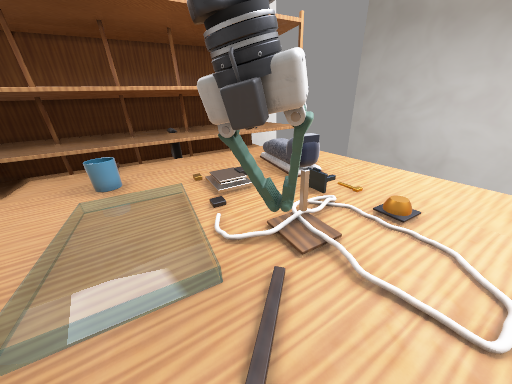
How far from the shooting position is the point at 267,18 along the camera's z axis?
0.488 ft

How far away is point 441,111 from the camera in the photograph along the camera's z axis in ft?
7.443

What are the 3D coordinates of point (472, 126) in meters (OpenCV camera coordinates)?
(2.288, -0.692, 2.081)

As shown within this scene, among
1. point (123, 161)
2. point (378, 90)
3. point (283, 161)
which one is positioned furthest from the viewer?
point (378, 90)

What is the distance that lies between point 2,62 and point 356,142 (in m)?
3.839

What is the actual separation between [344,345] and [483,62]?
3069 mm

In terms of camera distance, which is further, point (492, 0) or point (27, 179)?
point (492, 0)

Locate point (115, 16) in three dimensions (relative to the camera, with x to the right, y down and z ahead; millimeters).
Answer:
(-748, -934, 1048)

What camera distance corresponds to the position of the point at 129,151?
5.427 feet

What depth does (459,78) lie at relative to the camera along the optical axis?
208.3cm

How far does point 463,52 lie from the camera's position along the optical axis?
2017mm

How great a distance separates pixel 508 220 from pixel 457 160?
2.572 m

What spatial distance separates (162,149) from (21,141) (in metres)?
0.870

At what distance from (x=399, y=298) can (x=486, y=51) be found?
2983 millimetres

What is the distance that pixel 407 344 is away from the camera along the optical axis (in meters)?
0.217

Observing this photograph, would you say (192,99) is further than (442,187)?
Yes

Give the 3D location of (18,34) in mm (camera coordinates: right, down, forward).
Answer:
(-1429, -948, 1185)

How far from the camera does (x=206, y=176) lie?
2.338ft

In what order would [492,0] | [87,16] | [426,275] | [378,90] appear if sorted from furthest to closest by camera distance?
[378,90] > [492,0] > [87,16] > [426,275]

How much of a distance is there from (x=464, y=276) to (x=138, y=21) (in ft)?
5.540

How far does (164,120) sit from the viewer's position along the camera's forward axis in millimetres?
1698

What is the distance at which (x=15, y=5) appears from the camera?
89.7cm
